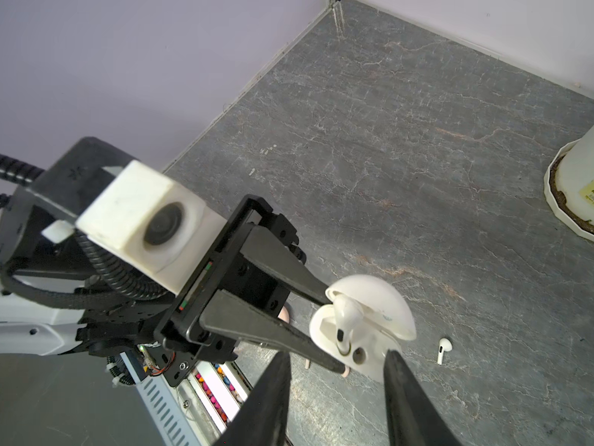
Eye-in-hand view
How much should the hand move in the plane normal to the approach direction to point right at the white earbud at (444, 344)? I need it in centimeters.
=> right by 14.9 centimeters, down by 20.8 centimeters
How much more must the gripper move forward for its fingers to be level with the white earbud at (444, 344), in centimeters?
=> 18.1 centimeters
